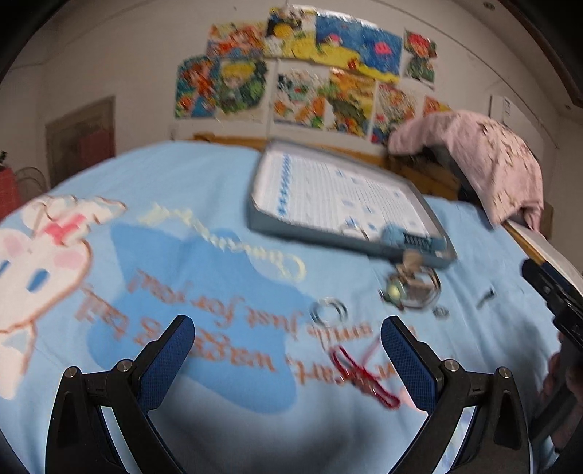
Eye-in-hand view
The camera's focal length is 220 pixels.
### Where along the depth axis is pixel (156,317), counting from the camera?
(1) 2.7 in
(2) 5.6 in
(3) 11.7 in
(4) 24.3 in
(2) 5.6 in

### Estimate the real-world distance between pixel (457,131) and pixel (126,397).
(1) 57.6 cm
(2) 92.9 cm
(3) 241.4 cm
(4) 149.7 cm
(2) 92.9 cm

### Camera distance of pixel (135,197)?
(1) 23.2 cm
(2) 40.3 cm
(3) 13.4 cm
(1) 23.2 cm

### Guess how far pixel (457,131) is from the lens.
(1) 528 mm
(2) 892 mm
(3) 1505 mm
(1) 528 mm

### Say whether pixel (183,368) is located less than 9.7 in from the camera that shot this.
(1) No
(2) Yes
(2) Yes

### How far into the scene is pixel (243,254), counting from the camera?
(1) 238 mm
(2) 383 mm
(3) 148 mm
(1) 238 mm

